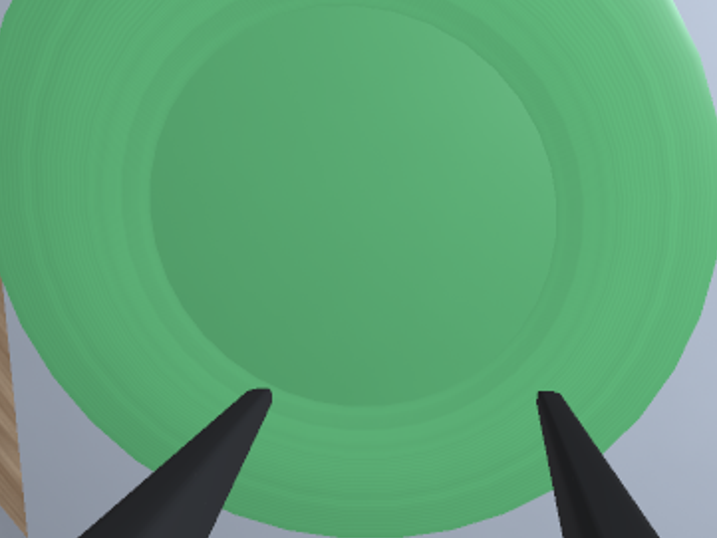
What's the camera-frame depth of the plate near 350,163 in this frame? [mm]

That's 224 millimeters.

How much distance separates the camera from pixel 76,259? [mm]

Pixel 76,259 sits about 245 millimeters away.

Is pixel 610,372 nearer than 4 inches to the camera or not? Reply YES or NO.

NO

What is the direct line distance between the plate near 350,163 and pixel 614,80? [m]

Around 0.094 meters, point to point.

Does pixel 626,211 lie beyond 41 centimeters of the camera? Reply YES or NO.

NO

